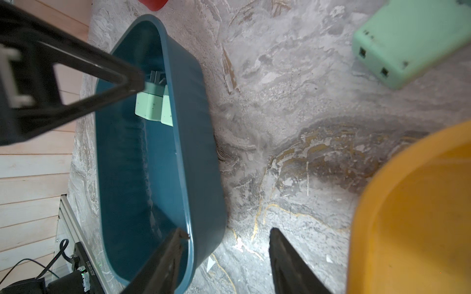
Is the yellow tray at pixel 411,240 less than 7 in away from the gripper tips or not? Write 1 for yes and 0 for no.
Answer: 1
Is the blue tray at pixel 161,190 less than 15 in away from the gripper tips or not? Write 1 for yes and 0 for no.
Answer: 1
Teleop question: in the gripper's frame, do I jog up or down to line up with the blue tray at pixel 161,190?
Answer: down
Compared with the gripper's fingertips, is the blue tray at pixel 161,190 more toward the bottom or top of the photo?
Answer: top
